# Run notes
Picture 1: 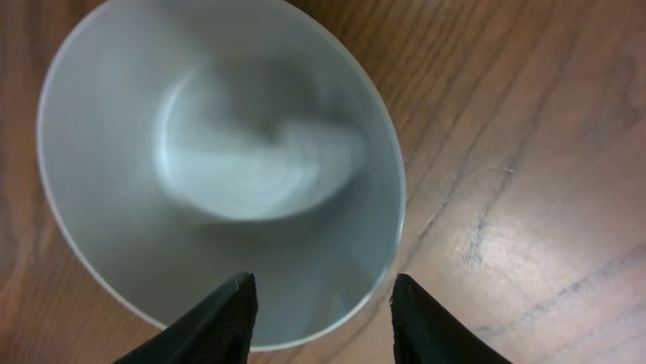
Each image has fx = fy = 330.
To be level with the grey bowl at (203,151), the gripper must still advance 6.6 cm.
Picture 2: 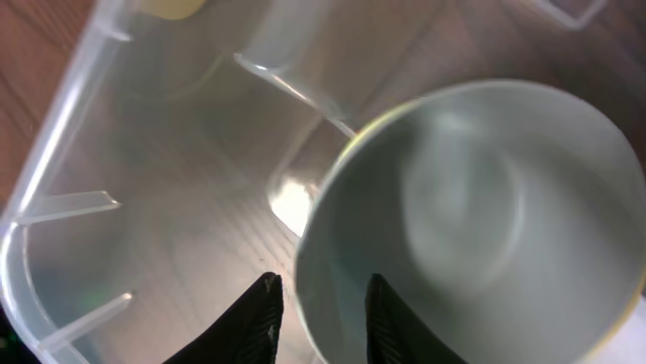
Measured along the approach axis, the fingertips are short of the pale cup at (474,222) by 6.8 cm.
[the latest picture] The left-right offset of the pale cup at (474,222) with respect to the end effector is 7.7 cm to the right.
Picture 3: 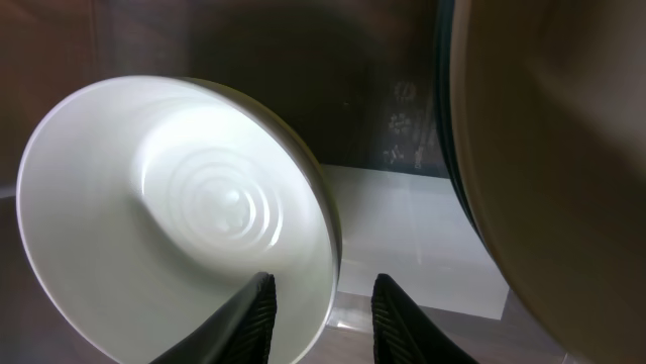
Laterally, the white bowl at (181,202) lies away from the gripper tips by 7.1 cm to the left.
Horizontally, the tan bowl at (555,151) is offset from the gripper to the right.
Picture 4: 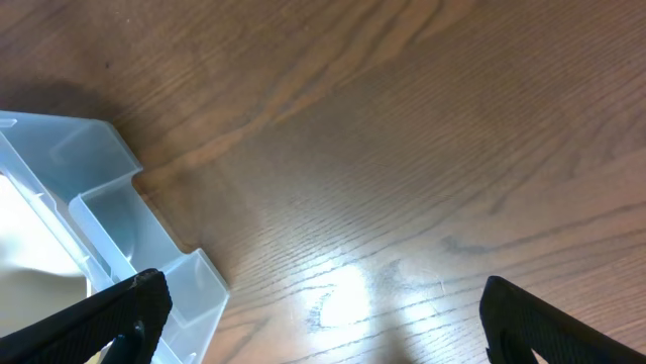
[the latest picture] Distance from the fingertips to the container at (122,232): 30.9 cm.
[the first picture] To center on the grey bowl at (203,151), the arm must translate left.
